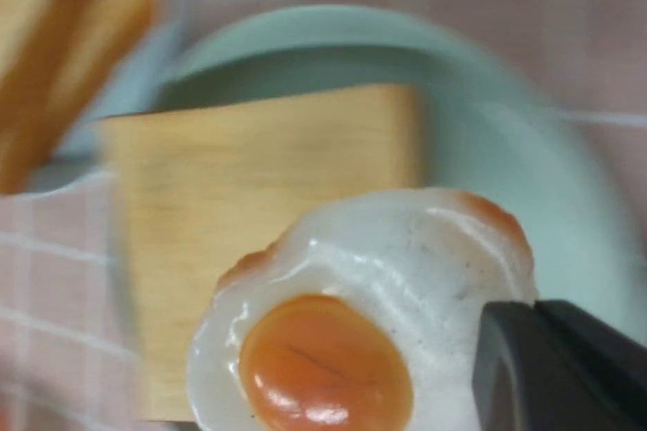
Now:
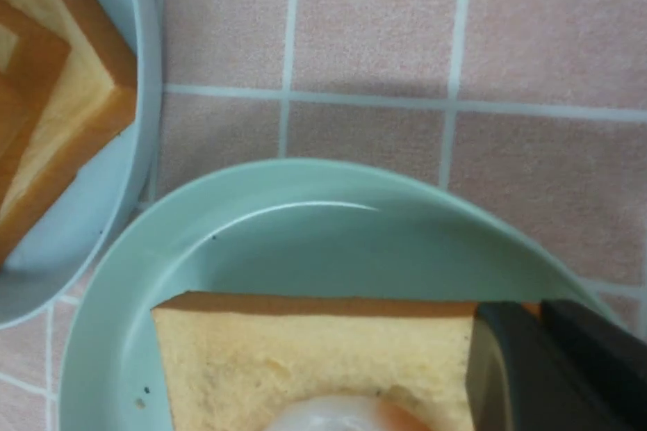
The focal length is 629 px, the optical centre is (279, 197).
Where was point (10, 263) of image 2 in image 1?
[57, 150]
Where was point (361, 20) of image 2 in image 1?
out of view
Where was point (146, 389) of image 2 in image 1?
hidden
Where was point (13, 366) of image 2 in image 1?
[60, 238]
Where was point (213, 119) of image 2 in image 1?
[222, 10]
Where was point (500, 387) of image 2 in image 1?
on the gripper
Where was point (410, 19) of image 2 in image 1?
out of view
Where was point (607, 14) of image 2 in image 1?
out of view
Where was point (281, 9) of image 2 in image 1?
out of view
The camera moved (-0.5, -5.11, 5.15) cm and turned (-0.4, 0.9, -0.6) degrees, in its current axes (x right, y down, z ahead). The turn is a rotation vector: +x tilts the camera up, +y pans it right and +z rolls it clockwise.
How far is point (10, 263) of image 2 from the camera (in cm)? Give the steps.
Same point in image 1: (57, 150)
Lens distortion: small
Corrected for the turn = (57, 150) rotated by (0.4, -0.9, 0.6) degrees = (46, 143)
Disparity in y = 143 - 263 = -120 px
Pixels from centre = 143 - 197 = -54 px
Depth = (focal length * move down - pixels from centre * move ahead) / disparity = (629 * (-5.11) - (-54) * 5.15) / (-120) = (-3214.19 - (-278.1)) / (-120) = -2936.09 / (-120) = 24.5 cm
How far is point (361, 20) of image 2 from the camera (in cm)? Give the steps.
Same point in image 1: out of view, so can't triangulate
Depth: about 17.1 cm
